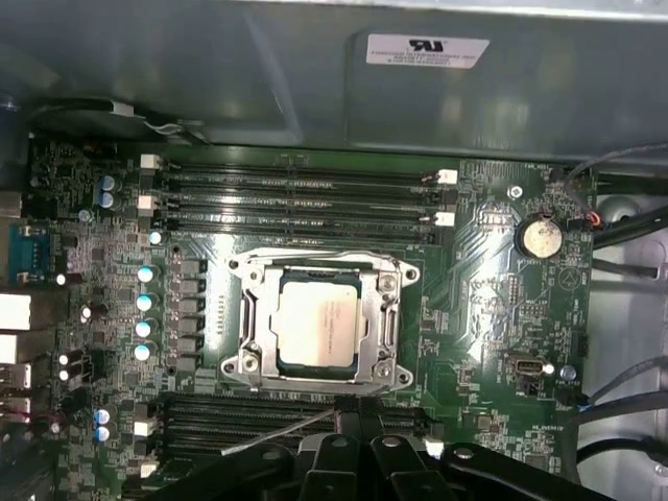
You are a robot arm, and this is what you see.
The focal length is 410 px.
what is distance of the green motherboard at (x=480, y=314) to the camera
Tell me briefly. The green motherboard at (x=480, y=314) lies at roughly 22.2 cm from the camera.
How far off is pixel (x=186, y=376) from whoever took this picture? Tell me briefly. Relative to the camera, pixel (x=186, y=376) sits at a depth of 22.6 cm.
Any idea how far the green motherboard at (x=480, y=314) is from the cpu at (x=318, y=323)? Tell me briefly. The straight-line distance between the green motherboard at (x=480, y=314) and the cpu at (x=318, y=323) is 8.7 cm.
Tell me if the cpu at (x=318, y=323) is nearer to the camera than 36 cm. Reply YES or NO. YES
